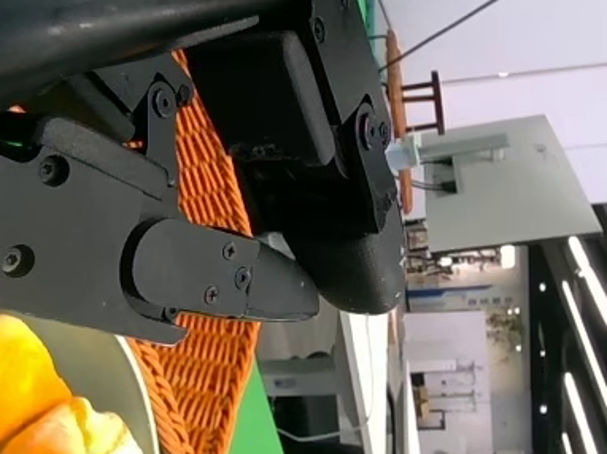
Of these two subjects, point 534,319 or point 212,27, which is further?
point 534,319

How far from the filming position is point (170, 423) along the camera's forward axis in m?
0.32

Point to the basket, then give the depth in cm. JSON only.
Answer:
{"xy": [208, 375], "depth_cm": 42.6}

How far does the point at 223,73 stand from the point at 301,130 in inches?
0.72

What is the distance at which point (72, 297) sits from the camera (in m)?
0.10

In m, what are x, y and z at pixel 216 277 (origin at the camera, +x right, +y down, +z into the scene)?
(-0.016, 0.009, 0.120)

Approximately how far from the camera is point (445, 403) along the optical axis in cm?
574.0

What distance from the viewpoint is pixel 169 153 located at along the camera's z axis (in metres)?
0.14

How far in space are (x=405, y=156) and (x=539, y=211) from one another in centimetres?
46.8

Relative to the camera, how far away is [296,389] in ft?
4.36

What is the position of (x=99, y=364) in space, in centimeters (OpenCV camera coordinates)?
(-8.5, 5.7, 26.5)

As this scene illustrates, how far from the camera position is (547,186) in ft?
4.40

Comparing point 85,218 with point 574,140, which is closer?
point 85,218

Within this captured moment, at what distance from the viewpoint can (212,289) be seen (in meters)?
0.12

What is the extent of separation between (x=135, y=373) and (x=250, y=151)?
0.559 ft

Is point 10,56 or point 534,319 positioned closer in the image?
point 10,56

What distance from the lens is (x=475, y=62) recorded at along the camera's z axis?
1.95m

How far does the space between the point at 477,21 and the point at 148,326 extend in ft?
6.37
